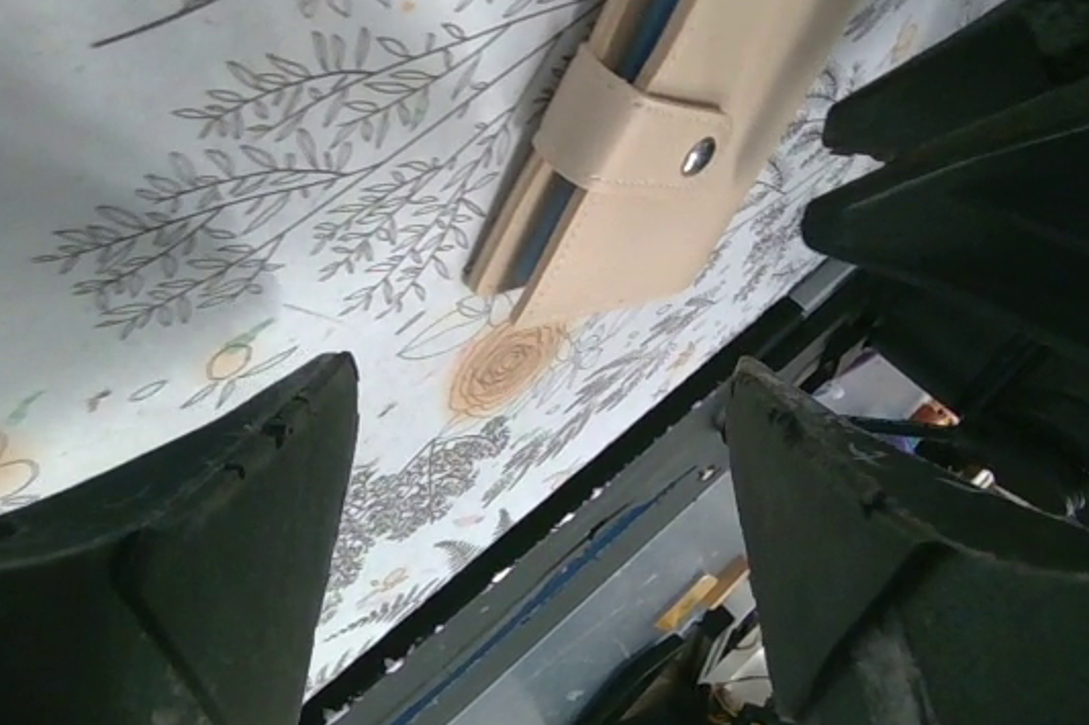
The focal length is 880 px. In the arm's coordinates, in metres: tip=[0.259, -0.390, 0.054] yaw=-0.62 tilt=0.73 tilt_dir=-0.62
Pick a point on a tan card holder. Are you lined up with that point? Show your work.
Tan card holder: pixel (660, 143)
Spot straight below the gripper: (395, 237)
Offset right in the picture ≈ 0.051 m
Offset up in the picture ≈ 0.007 m
Picture right, in the arm's axes = (cos(yaw), sin(yaw)) = (cos(-0.62), sin(-0.62)) = (0.814, -0.581)
Picture up, in the arm's axes = (-sin(yaw), cos(yaw)) = (0.581, 0.814)
Move = offset right × picture right + offset up × picture up = 0.051 × (0.814, -0.581) + 0.007 × (0.581, 0.814) = (0.046, -0.024) m
Goal = tip + move = (0.259, -0.390) + (0.046, -0.024) = (0.305, -0.414) m
Distance to move = √(0.046² + (-0.024)²) = 0.052 m
Lined up (within 0.02 m)? 0.052 ≥ 0.02, so no
